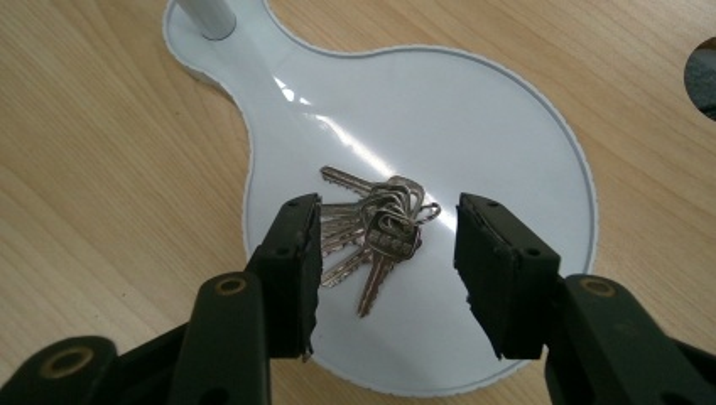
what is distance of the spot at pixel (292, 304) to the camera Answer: 74mm
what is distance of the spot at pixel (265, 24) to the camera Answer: 198mm
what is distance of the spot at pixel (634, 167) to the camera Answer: 185mm
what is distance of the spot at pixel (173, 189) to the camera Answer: 198mm
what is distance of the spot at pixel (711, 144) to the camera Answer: 185mm
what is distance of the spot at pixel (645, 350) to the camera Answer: 52mm
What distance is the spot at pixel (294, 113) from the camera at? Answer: 188mm
